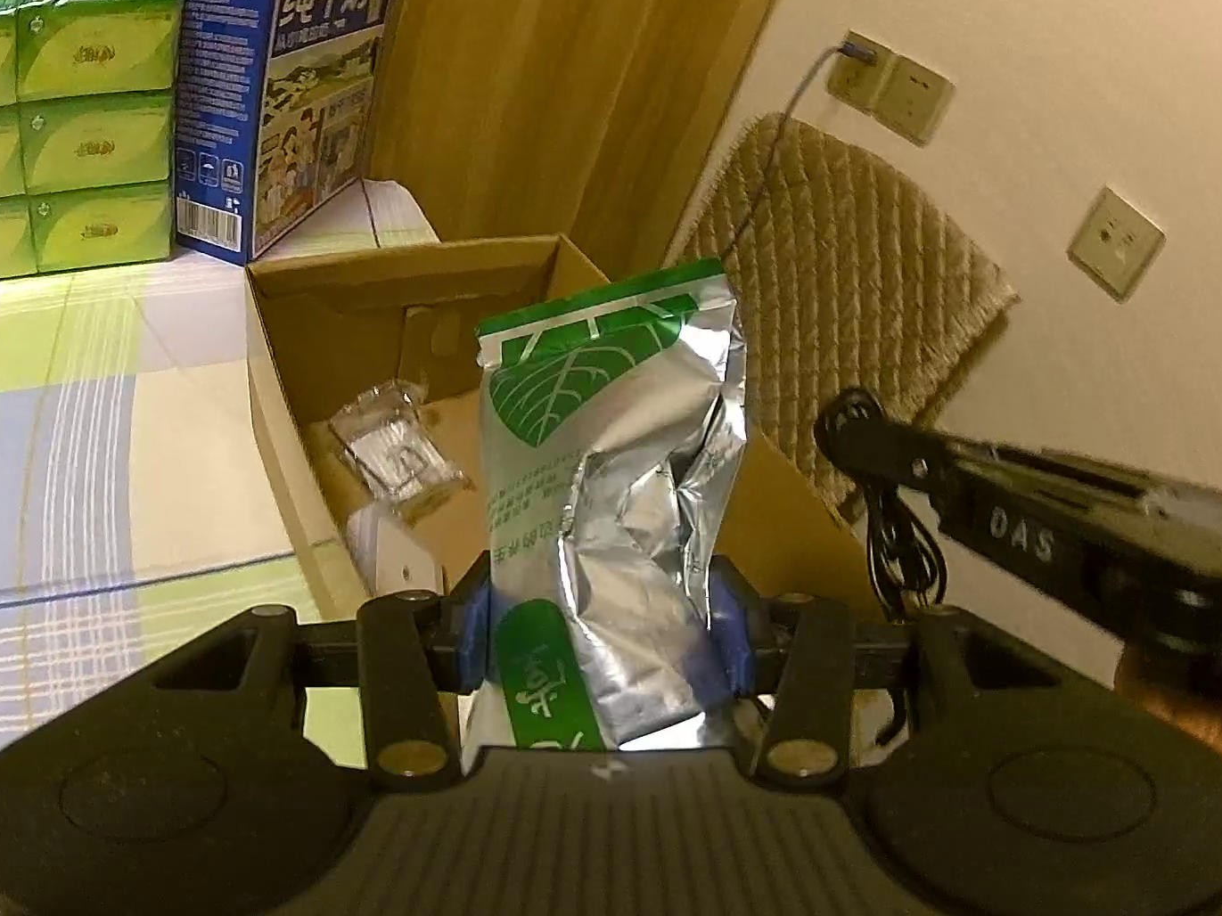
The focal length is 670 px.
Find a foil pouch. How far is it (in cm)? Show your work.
Location: (613, 392)
Edges: (486, 508), (727, 502)
Apparent span = √((727 - 486)² + (508 - 502)²) = 241 px
True span ≈ 5.0 cm
Distance from the camera = focal length × true span / apparent span = 670 × 5.0 / 241 = 13.9 cm
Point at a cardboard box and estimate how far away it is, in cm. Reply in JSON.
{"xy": [282, 26], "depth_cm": 40.2}
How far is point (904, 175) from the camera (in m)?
0.684
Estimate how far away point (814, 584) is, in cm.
33.1
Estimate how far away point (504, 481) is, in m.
0.137
